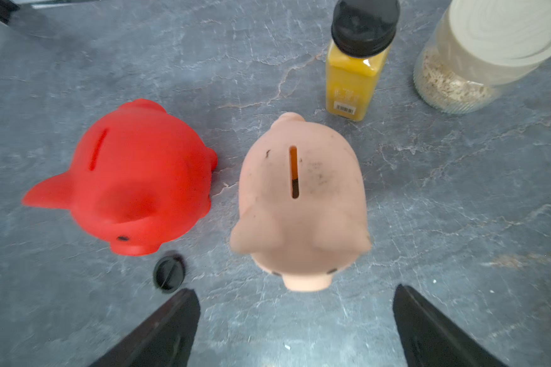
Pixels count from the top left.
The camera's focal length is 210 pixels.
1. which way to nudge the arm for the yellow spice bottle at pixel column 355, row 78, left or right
Right!
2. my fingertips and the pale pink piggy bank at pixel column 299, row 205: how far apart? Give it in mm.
Close to 46 mm.
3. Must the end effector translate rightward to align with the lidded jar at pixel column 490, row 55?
yes
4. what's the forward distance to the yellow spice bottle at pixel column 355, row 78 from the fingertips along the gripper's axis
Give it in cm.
Something like 11.8 cm.
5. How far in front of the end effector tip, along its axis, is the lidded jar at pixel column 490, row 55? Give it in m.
About 0.111 m.
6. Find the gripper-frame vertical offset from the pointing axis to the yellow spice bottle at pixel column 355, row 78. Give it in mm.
Move the gripper 79 mm up.
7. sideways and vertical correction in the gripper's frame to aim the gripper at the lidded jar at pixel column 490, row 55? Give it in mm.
Move 138 mm right and 94 mm up.
